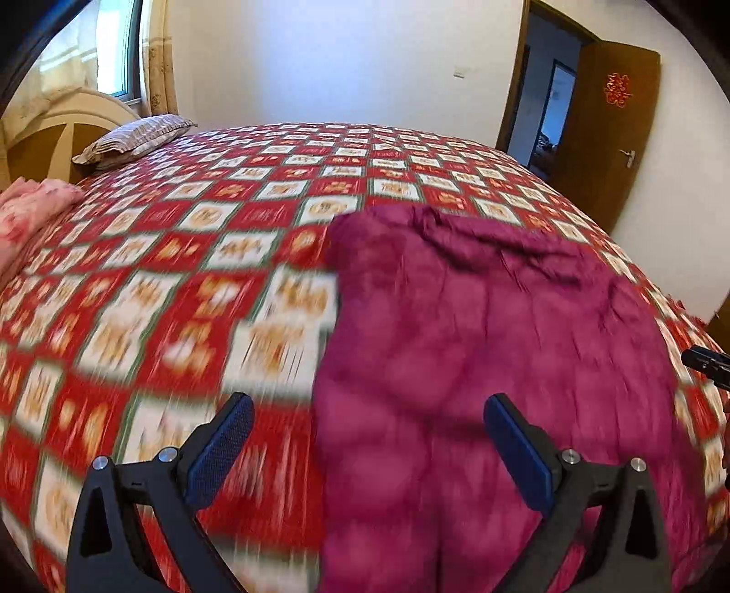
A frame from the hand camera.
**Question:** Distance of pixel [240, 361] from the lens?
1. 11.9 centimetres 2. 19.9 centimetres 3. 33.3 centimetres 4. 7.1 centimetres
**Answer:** 2

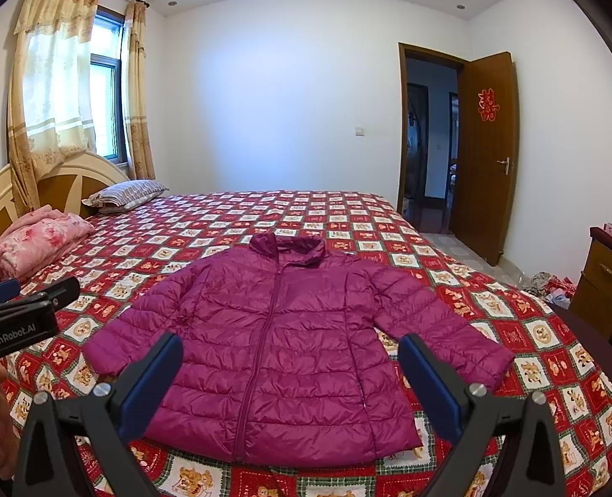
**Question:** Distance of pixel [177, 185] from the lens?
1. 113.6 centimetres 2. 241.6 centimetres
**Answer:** 2

